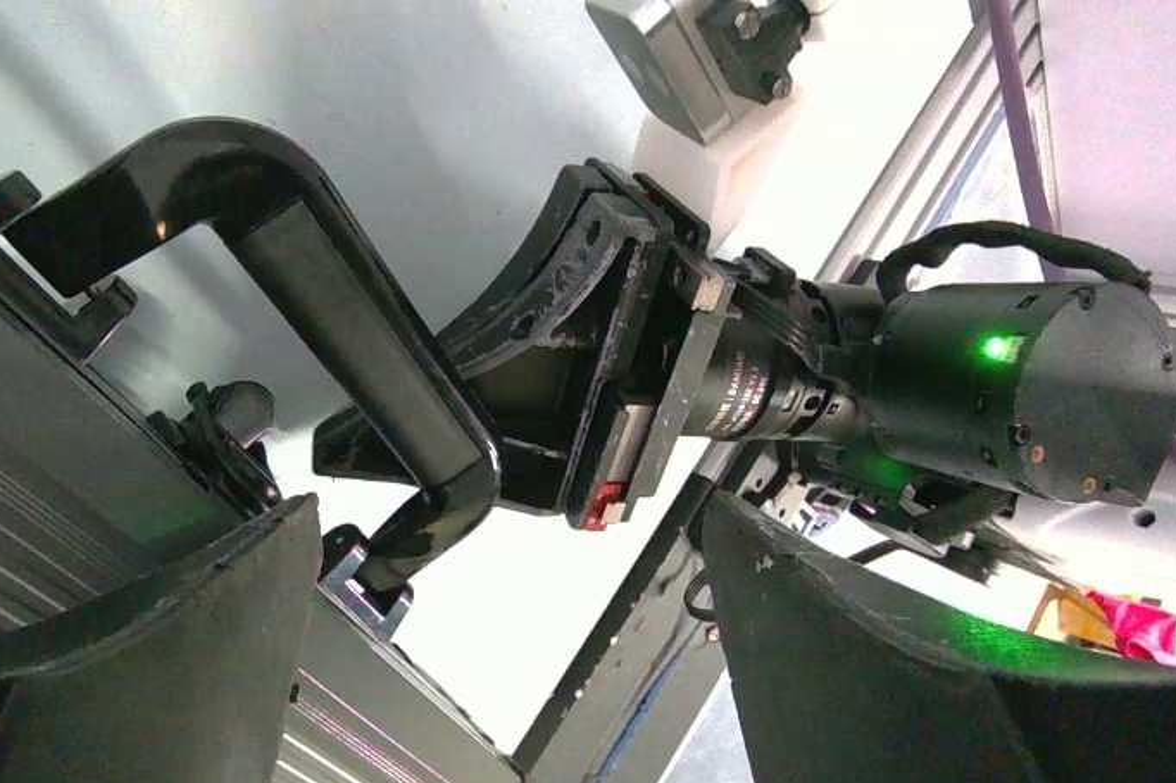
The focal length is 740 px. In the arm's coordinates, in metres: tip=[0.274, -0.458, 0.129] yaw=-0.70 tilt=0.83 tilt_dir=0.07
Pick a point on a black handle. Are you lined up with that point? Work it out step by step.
Black handle: pixel (212, 171)
Spot straight below the gripper: (286, 383)
Offset right in the image ≈ -0.032 m
Offset up in the image ≈ 0.064 m
Image right, in the arm's axes = (cos(yaw), sin(yaw)) = (cos(-0.70), sin(-0.70)) = (0.765, -0.644)
Image up, in the arm's axes = (-sin(yaw), cos(yaw)) = (0.644, 0.765)
Move = offset right * image right + offset up * image up = -0.032 * (0.765, -0.644) + 0.064 * (0.644, 0.765) = (0.017, 0.070) m
Target = tip + move = (0.274, -0.458) + (0.017, 0.070) = (0.291, -0.388) m
Length of the move = sqrt(0.017^2 + 0.070^2) = 0.072 m
Lined up (within 0.02 m)? 0.072 >= 0.02, so no
